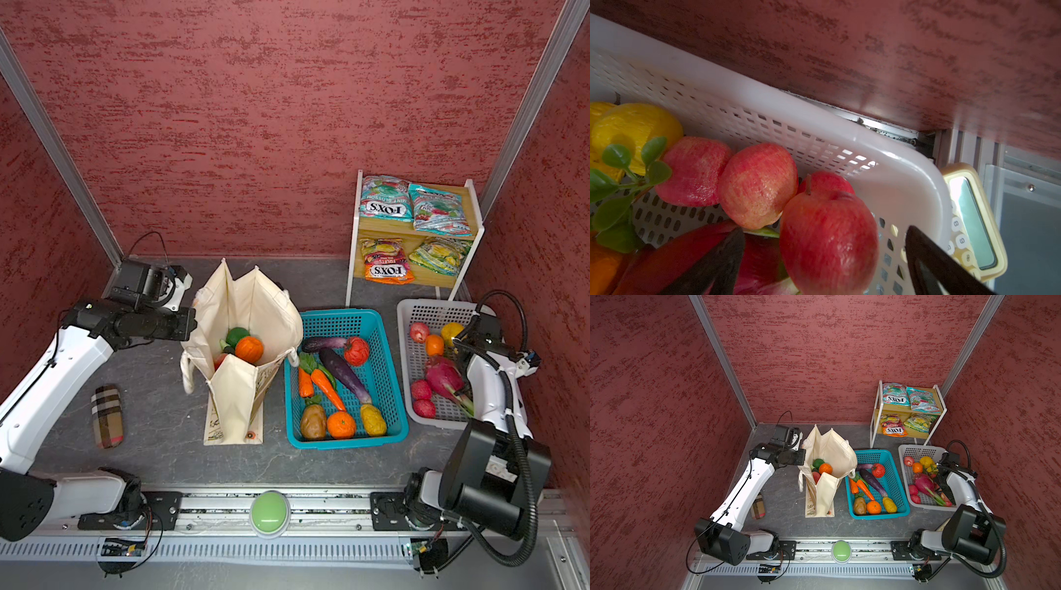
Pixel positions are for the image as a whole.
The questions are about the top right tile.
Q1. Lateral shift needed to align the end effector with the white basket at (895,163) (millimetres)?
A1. right by 49

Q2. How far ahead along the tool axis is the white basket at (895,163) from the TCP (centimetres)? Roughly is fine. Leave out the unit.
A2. 3

